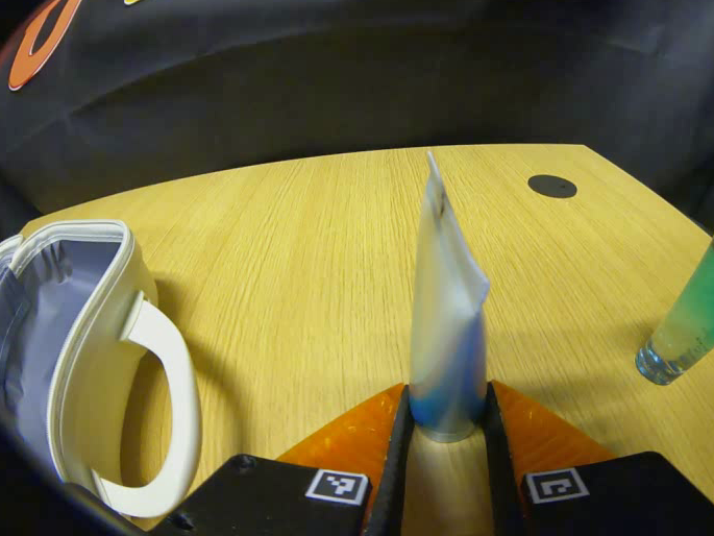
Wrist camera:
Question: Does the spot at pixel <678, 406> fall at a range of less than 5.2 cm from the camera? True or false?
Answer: false

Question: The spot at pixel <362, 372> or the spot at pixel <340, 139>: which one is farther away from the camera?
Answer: I'd go with the spot at pixel <340, 139>.

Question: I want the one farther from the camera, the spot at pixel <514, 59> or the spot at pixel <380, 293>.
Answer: The spot at pixel <514, 59> is further away.

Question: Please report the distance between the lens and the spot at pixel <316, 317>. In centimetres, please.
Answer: 20.3 cm, roughly.

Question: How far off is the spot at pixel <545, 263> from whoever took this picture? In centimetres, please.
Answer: Roughly 20.6 cm from the viewpoint.

